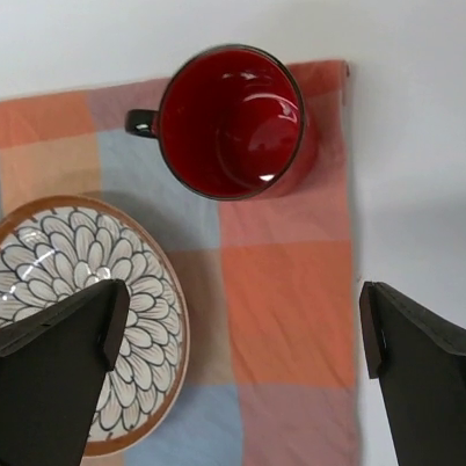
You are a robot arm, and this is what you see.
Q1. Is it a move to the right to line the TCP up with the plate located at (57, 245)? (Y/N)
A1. N

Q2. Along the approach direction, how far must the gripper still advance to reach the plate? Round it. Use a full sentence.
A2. In the pointing direction, the distance still to close between the jaws and the plate is 15 centimeters.

